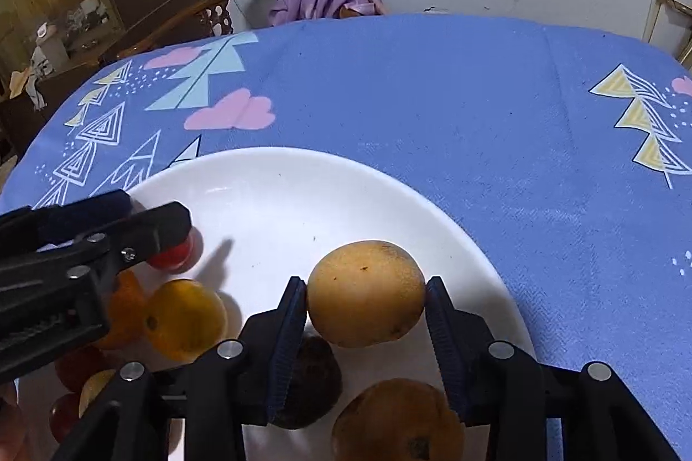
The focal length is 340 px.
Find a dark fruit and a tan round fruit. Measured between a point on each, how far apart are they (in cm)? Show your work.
Dark fruit: at (310, 381), depth: about 10.9 cm
Tan round fruit: at (365, 292), depth: about 10.8 cm
Offset in the image plane: about 4.0 cm
Depth offset = 10.9 - 10.8 = 0.1 cm
Total distance = sqrt(offset in the image plane^2 + depth offset^2) = sqrt(4.0^2 + 0.1^2) = 4.0 cm
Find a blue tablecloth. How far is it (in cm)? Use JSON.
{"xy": [474, 99], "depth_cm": 23.3}
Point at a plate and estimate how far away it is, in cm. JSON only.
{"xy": [281, 188], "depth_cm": 16.8}
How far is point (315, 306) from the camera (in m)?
0.11
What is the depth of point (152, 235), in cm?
11.3
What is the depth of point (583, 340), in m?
0.13
